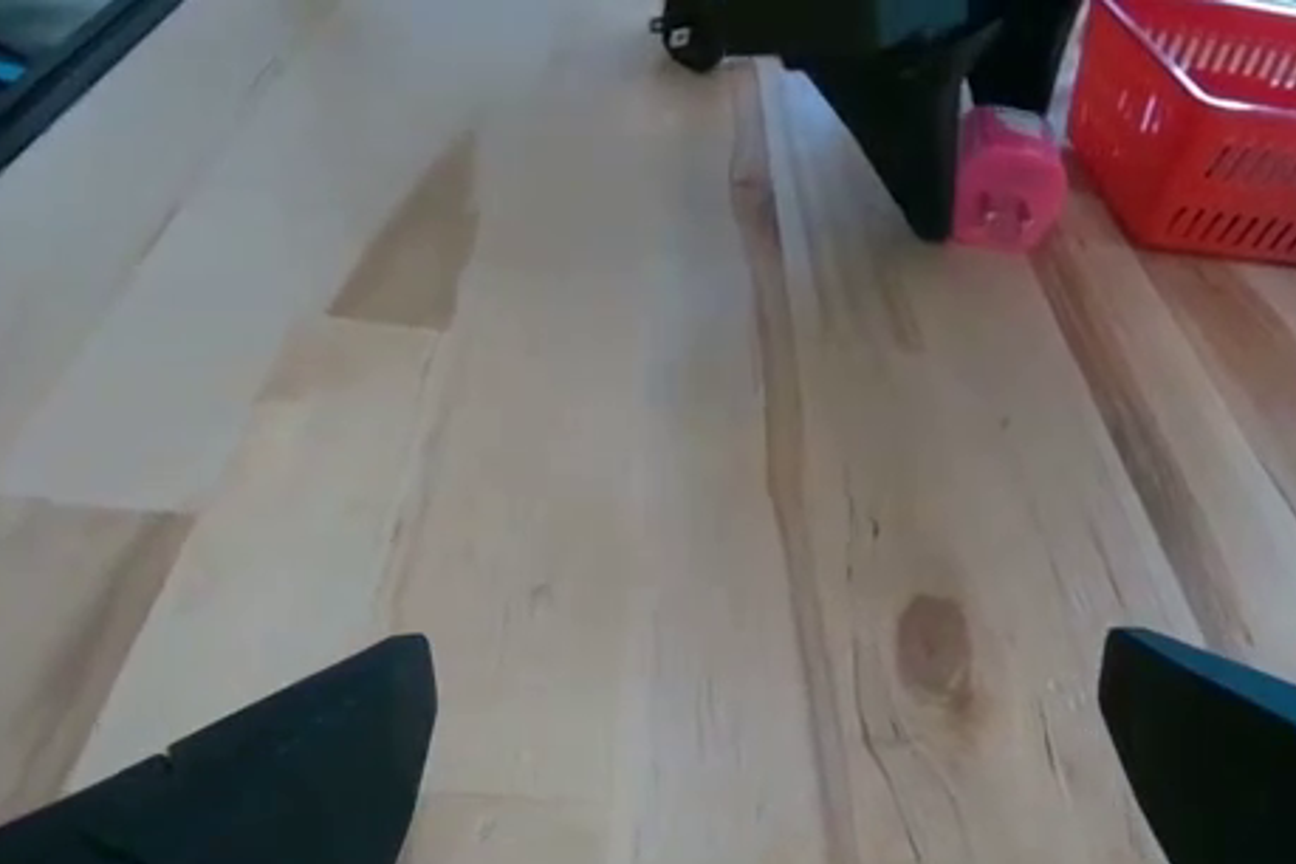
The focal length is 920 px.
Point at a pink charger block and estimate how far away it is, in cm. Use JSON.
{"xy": [1012, 170], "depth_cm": 30.0}
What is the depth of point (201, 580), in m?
0.178
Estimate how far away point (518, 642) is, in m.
0.179
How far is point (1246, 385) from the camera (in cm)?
28.1
